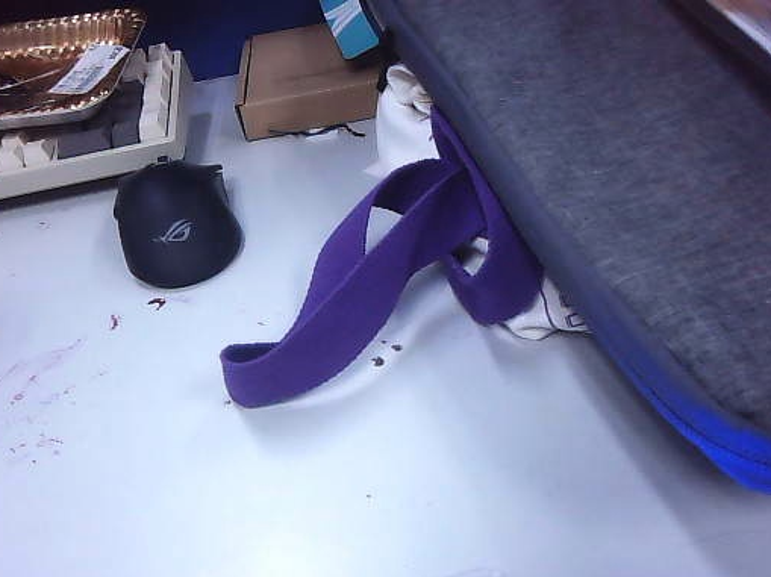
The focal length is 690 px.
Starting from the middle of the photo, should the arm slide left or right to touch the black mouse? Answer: left
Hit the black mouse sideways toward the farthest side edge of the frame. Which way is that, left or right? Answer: right
